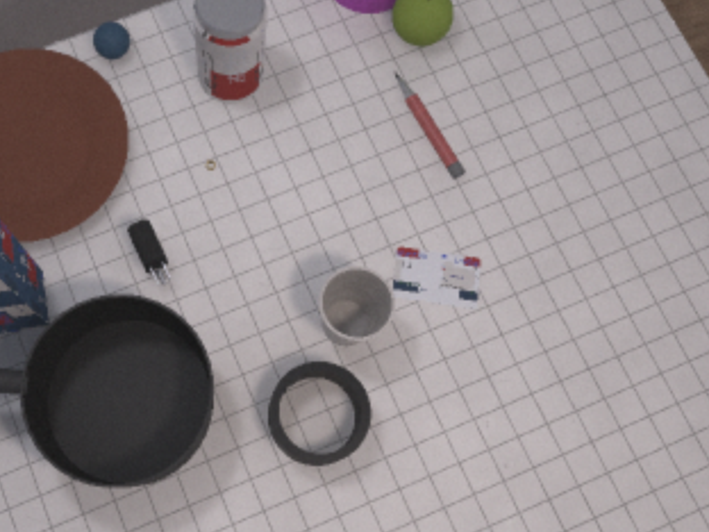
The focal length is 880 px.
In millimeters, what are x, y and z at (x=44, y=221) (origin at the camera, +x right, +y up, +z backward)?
(-315, 45, -860)

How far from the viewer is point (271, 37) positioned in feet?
3.154

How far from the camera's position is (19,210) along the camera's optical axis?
2.844 ft

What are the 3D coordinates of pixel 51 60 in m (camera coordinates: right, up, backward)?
(-0.322, 0.220, -0.903)

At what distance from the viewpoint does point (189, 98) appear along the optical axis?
93.0 centimetres

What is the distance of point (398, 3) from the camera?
0.940 meters

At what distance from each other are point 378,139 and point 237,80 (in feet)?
0.541

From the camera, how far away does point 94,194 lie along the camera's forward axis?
873 millimetres

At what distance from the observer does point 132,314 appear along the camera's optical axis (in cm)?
83.4

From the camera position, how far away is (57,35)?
1520 millimetres

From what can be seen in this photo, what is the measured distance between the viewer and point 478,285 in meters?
0.916

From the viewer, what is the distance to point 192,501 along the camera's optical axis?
82.3 cm

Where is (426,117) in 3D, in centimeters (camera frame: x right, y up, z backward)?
(7.3, 15.7, -94.2)
